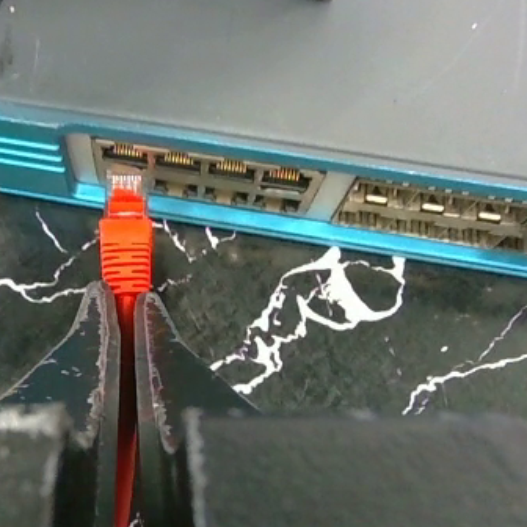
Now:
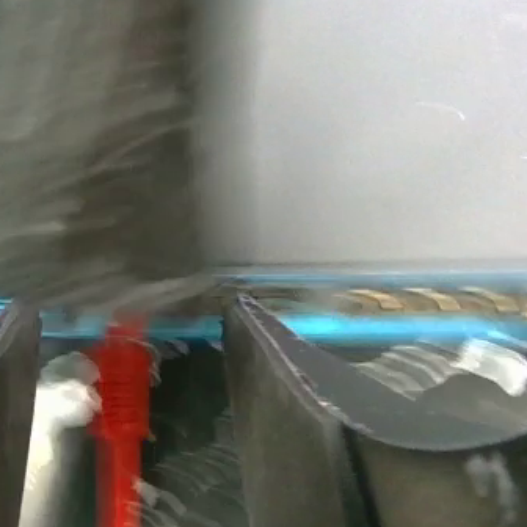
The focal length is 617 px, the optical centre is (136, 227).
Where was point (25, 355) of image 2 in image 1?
on the gripper
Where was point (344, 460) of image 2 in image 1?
on the gripper
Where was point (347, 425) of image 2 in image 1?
on the gripper
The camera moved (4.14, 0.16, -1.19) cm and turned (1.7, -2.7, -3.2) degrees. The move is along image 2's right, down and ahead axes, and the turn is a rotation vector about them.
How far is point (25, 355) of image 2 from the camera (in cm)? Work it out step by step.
In image 1: it moves with the camera, so can't triangulate
Depth by eye ~ 13.6 cm
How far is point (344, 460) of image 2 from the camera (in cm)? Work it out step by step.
In image 1: it moves with the camera, so can't triangulate
Depth by eye ~ 6.7 cm
